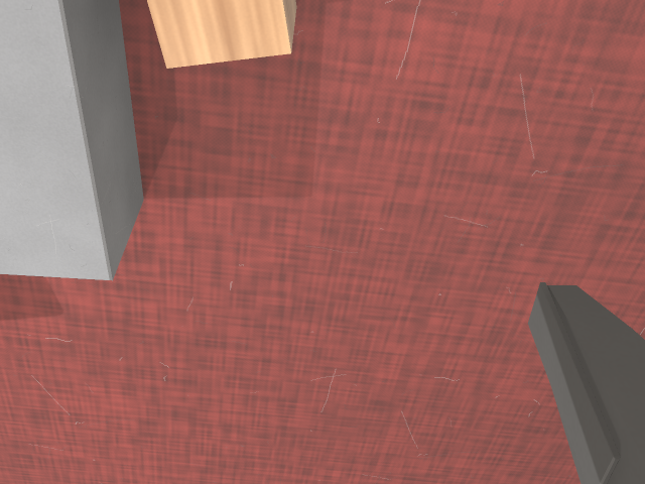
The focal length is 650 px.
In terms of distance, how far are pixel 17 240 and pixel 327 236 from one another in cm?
12.2

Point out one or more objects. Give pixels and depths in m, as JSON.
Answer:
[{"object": "box", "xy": [10, 137], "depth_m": 0.193}]

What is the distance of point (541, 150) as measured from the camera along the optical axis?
253mm

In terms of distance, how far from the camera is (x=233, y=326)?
31.7 centimetres

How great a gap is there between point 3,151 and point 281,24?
9.2 centimetres

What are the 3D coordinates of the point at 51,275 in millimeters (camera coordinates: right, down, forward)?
(-95, 12, 228)

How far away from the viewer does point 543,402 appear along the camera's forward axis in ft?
1.153

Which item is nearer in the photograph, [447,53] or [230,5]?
[230,5]

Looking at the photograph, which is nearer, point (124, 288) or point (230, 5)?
point (230, 5)

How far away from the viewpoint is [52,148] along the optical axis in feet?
0.642

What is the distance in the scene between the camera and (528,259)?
0.288m

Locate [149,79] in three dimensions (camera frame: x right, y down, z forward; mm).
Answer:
(-63, -59, 236)

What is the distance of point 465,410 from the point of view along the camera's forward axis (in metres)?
0.357

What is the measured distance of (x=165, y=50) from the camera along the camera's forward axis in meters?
0.189

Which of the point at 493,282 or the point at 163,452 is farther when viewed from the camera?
the point at 163,452

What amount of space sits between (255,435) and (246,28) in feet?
0.837

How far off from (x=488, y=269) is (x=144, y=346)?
0.172 metres

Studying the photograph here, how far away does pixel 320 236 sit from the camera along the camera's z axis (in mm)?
281
